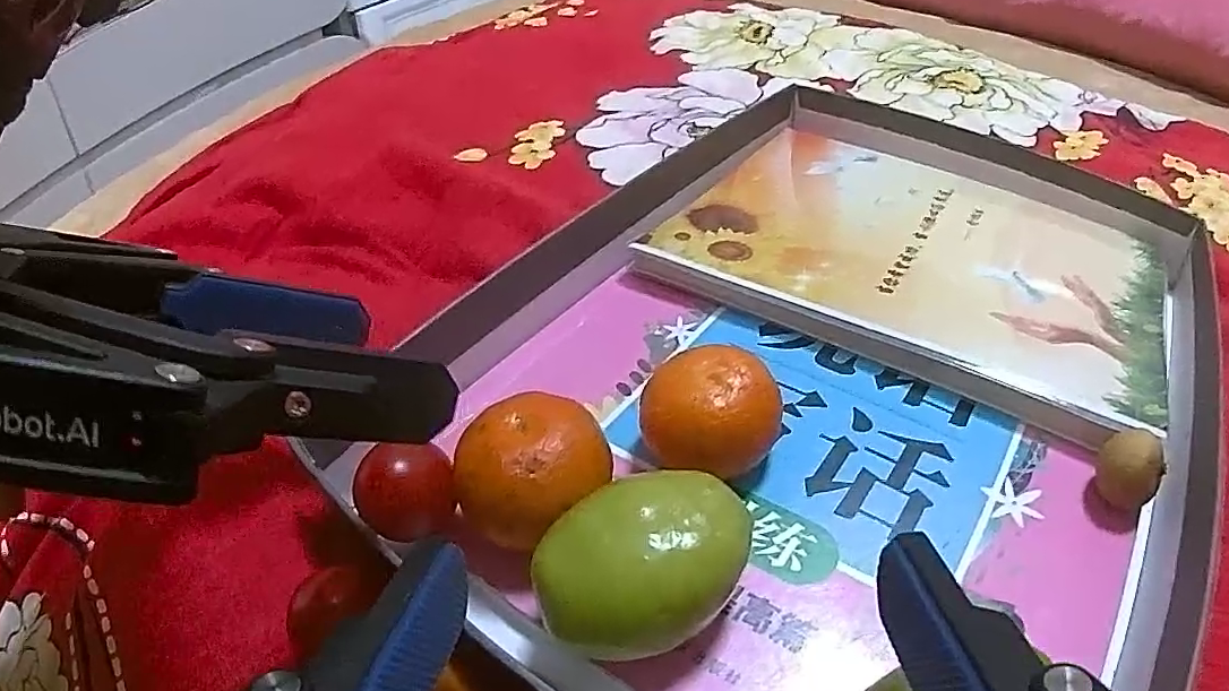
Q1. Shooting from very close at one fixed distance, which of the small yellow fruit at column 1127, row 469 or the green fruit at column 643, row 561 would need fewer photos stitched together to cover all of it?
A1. The small yellow fruit

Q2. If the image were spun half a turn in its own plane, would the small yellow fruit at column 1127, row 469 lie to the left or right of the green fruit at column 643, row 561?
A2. Left

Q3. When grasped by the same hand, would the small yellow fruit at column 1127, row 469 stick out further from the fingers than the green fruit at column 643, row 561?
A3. No

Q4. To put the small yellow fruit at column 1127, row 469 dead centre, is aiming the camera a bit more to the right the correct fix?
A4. Yes

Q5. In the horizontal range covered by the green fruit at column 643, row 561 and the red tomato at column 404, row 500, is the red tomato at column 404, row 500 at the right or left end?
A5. Left

